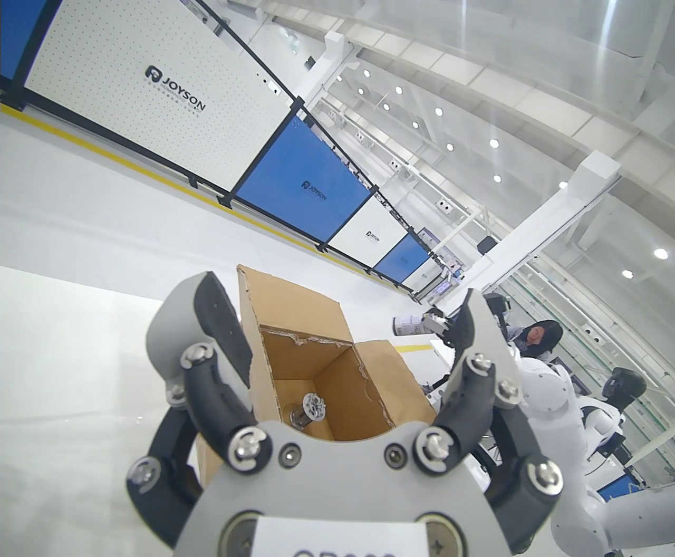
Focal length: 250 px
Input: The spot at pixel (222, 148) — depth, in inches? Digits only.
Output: 80.1
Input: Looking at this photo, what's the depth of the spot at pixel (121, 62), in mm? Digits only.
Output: 1377
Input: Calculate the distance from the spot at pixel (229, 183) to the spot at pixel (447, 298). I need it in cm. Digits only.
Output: 624.9
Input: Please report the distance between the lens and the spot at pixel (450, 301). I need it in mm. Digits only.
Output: 6854
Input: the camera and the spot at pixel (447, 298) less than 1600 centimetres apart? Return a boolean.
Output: true
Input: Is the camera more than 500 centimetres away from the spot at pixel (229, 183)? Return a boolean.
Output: false
